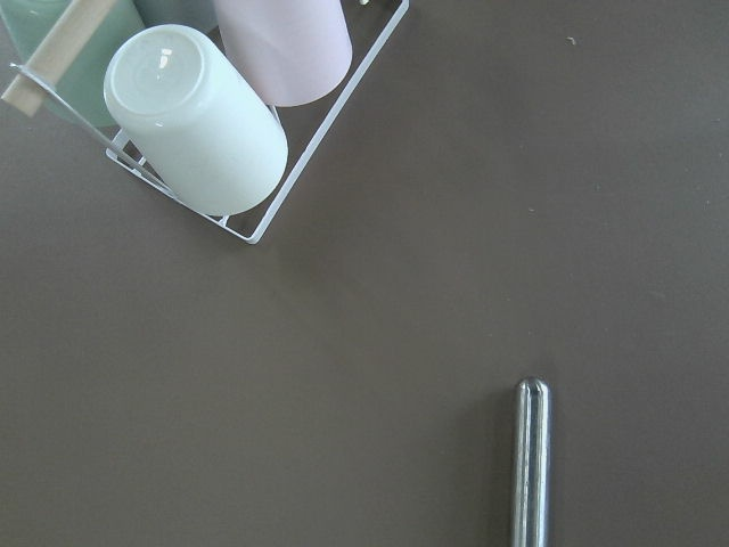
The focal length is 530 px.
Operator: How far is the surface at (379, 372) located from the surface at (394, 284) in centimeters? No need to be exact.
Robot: roughly 6 cm
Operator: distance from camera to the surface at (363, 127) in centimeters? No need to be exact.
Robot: roughly 40 cm
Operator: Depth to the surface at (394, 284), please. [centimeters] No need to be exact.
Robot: roughly 38 cm
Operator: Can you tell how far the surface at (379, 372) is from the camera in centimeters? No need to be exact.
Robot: roughly 37 cm
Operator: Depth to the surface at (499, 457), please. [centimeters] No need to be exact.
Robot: roughly 36 cm
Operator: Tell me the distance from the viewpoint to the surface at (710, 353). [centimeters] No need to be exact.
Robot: roughly 36 cm
